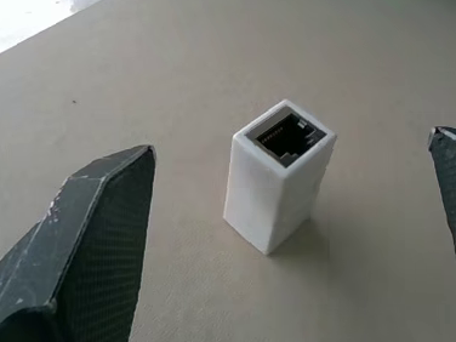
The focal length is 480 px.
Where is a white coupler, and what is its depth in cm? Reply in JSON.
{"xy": [277, 172], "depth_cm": 10.7}
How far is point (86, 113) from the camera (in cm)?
16.0
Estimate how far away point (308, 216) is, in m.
0.141
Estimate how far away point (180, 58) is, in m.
0.186
